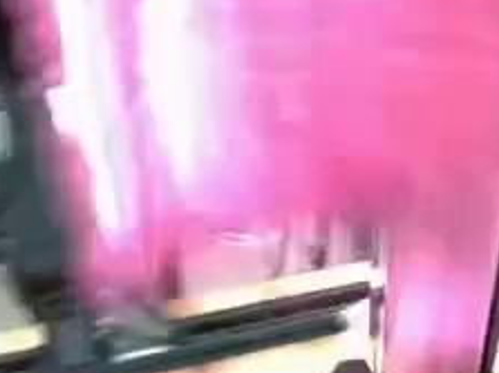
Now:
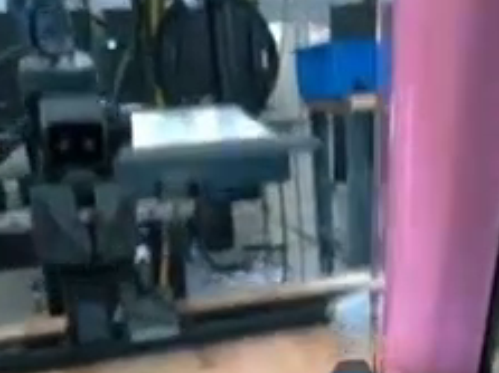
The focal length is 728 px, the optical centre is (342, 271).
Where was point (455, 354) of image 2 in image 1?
moved
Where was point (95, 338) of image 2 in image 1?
[73, 359]
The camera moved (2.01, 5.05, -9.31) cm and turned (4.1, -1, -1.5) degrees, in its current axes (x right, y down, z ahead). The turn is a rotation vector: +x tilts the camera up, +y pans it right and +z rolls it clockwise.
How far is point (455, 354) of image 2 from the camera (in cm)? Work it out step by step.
Same point in image 1: it moved, so can't triangulate
Depth by eye ≈ 7.9 cm
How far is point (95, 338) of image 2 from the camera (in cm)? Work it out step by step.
Same point in image 1: (73, 359)
Lens distortion: small
With the camera's turn undone = (73, 359) rotated by (-4.1, 1, 1.5) degrees = (82, 405)
Disparity in y = 405 − 338 = 67 px
Pixels from centre = 405 − 271 = 134 px
Depth = (focal length × move down − pixels from centre × move ahead) / disparity = (728 × 5.05 − 134 × (-9.31)) / 67 = (3676.4 − (-1247.54)) / 67 = 4923.94 / 67 = 73.5 cm
